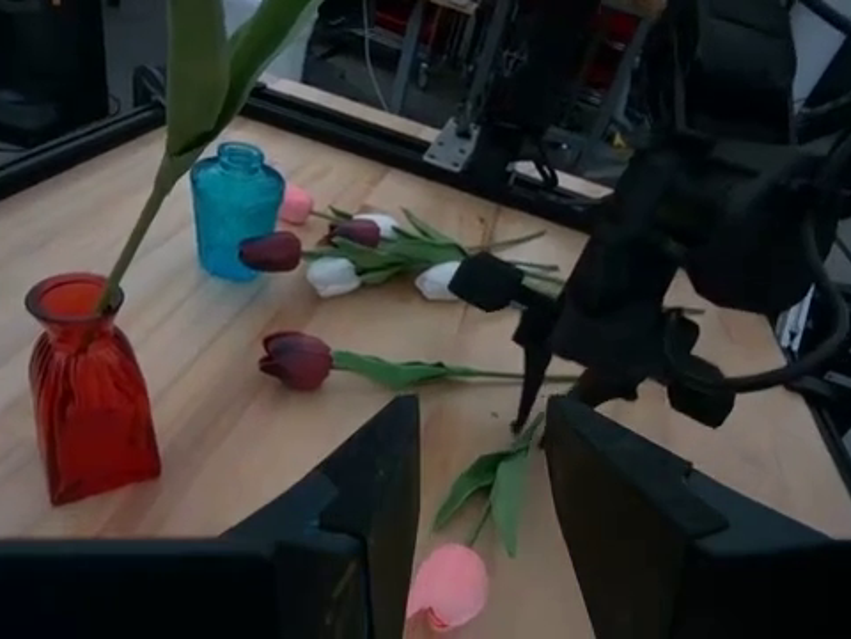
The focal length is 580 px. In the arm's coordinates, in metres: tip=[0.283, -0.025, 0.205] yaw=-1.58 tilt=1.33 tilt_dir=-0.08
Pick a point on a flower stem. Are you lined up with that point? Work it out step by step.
Flower stem: pixel (488, 506)
Spot straight below the gripper: below the picture
Offset right in the picture ≈ 0.087 m
Offset up in the picture ≈ 0.155 m
Picture right, in the arm's axes = (cos(yaw), sin(yaw)) = (cos(-1.58), sin(-1.58)) = (-0.009, -1.000)
Picture up, in the arm's axes = (-sin(yaw), cos(yaw)) = (1.000, -0.009)
Move = offset right · picture right + offset up · picture up = 0.087 · (-0.009, -1.000) + 0.155 · (1.000, -0.009) = (0.154, -0.088) m
Target = tip + move = (0.283, -0.025) + (0.154, -0.088) = (0.437, -0.113) m
Length of the move = √(0.154² + (-0.088)²) = 0.177 m
Lined up (within 0.02 m)? 0.177 ≥ 0.02, so no
